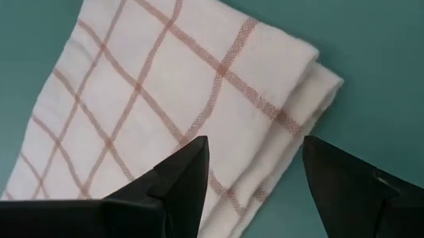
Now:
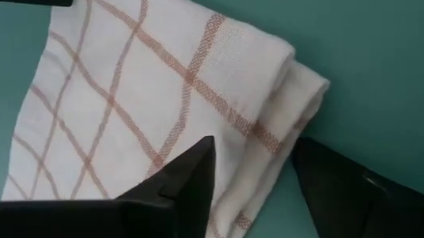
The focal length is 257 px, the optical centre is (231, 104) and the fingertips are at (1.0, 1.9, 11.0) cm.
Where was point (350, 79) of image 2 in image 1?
[359, 78]
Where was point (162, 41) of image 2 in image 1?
[196, 37]
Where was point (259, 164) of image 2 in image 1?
[279, 144]
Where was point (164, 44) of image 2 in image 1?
[198, 40]
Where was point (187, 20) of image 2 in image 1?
[222, 21]
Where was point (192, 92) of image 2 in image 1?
[223, 82]
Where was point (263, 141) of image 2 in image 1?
[285, 125]
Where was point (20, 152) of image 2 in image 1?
[36, 132]
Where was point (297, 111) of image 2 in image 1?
[316, 102]
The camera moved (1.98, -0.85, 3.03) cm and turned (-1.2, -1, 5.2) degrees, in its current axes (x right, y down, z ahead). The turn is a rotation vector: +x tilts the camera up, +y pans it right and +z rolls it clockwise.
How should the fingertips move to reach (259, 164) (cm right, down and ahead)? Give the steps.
In image 1: (279, 144)
Lens distortion: small
Without the rotation = (279, 144) rotated by (1.2, 1, -5.2) degrees = (287, 134)
Shift in y = 134 - 164 = -30 px
Pixels from centre = 134 - 104 = 30 px
Depth = (focal length · move down - pixels from centre · move ahead) / shift = (257 · (-0.85) - 30 · 3.03) / (-30) = (-218.45 - 90.9) / (-30) = -309.35 / (-30) = 10.3 cm
Right of the camera = (x - centre x) · depth / focal length = (259 - 231) · 10.3 / 257 = 1.1 cm
Down from the camera = (y - centre y) · depth / focal length = (164 - 104) · 10.3 / 257 = 2.4 cm
From the fingertips = (right, down, depth) - fingertips = (1.1, 2.4, 10.3) - (1.0, 1.9, 11.0) = (0.1, 0.5, -0.7) cm
Between the fingers? yes
